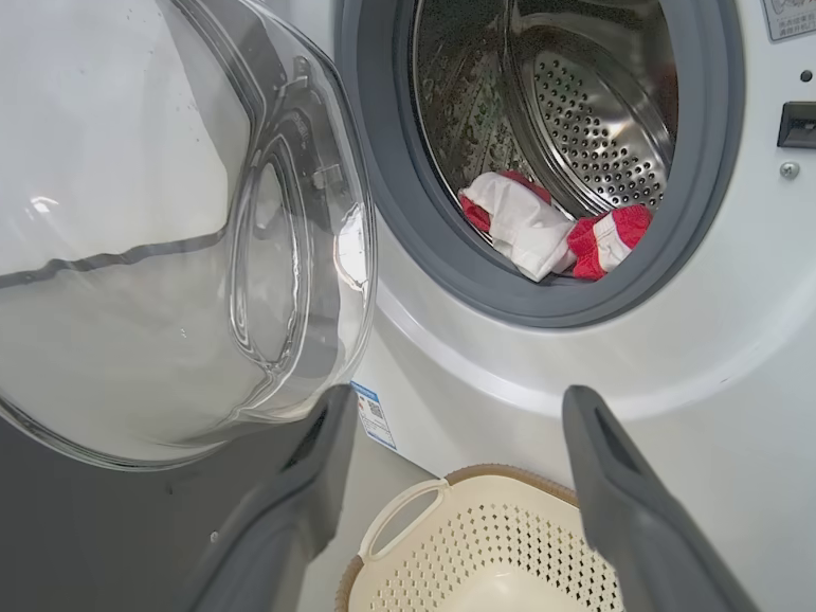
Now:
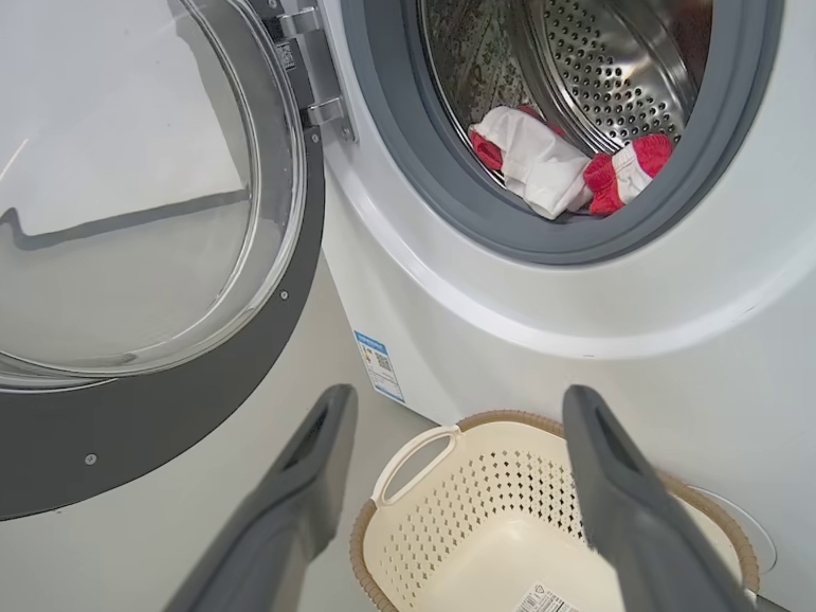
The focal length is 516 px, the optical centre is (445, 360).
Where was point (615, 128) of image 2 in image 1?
[603, 184]
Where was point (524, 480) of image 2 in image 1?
[512, 533]
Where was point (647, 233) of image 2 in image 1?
[628, 301]
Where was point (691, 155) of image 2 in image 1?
[666, 230]
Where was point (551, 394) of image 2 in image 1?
[538, 450]
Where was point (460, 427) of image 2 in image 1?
[449, 480]
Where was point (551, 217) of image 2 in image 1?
[537, 279]
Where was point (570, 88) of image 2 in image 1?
[560, 146]
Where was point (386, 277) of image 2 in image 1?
[378, 331]
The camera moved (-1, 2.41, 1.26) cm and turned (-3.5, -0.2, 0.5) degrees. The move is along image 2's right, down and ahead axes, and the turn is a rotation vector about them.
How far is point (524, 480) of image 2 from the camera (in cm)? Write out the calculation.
Same point in image 1: (512, 533)
Lens distortion: small
Corrected for the turn = (512, 533) rotated by (3.5, 0.2, -0.5) degrees = (514, 498)
Shift in y = 498 - 480 = 18 px
Pixels from centre = 498 - 360 = 138 px
Depth = (focal length · move down - pixels from centre · move ahead) / shift = (516 · 2.41 - 138 · 1.26) / 18 = (1243.56 - 173.88) / 18 = 1069.68 / 18 = 59.4 cm
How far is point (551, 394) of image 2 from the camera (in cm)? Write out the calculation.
Same point in image 1: (538, 450)
Lens distortion: small
Corrected for the turn = (538, 450) rotated by (3.5, 0.2, -0.5) degrees = (540, 417)
Shift in y = 417 - 394 = 23 px
Pixels from centre = 417 - 360 = 57 px
Depth = (focal length · move down - pixels from centre · move ahead) / shift = (516 · 2.41 - 57 · 1.26) / 23 = (1243.56 - 71.82) / 23 = 1171.74 / 23 = 50.9 cm
